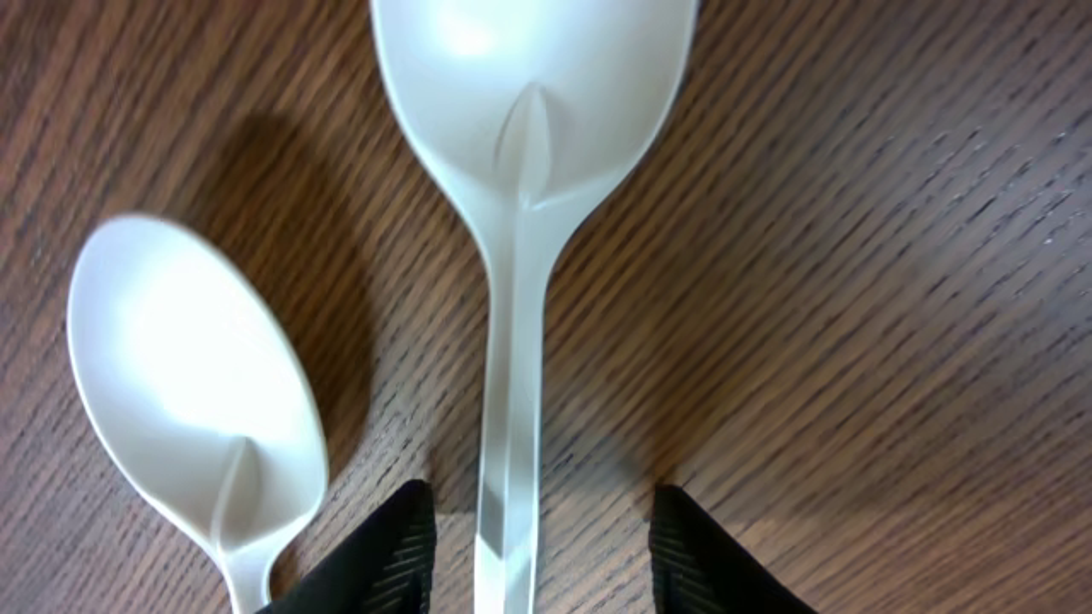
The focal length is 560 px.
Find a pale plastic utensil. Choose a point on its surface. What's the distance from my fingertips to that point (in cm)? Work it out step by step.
Where the fingertips would meet: pixel (539, 508), depth ≈ 9.5 cm
Pale plastic utensil: pixel (191, 381), depth ≈ 8.7 cm
Ahead = object depth − fingertip depth = 8.7 − 9.5 = -0.8 cm
Right of the fingertips ≈ -5.5 cm
Down from the fingertips ≈ -2.3 cm
Straight-line distance = √(ahead² + right² + down²) = √((-0.8)² + (-5.5)² + (-2.3)²) = 6.0 cm
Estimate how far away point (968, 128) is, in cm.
7.8
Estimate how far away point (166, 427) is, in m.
0.090
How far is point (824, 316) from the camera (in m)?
0.088
